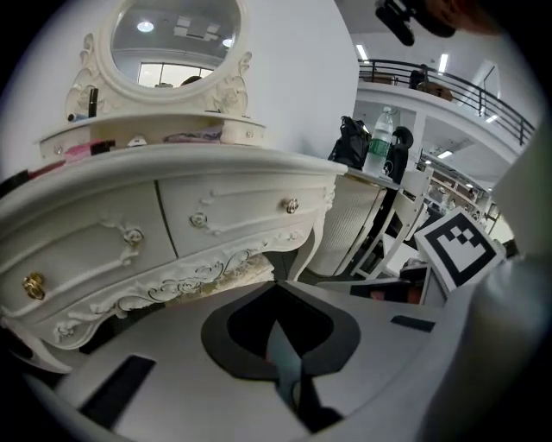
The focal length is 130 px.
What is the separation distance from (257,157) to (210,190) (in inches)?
2.79

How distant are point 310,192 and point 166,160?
10.31 inches

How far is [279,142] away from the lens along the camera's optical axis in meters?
0.671

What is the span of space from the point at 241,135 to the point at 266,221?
333 mm

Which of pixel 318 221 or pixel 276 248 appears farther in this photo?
pixel 318 221

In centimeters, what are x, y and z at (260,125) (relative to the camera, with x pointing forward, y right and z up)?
(41.0, -5.4, 34.3)

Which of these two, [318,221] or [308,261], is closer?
[318,221]

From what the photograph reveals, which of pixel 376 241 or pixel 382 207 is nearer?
pixel 382 207

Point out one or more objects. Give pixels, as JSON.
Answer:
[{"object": "oval mirror", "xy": [177, 35]}]

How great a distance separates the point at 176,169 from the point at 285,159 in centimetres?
13.7

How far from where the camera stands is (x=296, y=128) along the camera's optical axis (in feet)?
2.340

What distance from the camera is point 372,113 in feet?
9.022

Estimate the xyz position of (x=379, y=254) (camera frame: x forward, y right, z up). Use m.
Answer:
(0.994, 0.946, -0.313)

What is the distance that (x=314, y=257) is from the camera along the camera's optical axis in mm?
861

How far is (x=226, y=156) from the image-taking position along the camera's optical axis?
0.415 feet

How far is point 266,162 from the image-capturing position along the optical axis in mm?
163

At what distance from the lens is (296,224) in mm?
309

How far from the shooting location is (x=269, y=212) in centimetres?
23.7
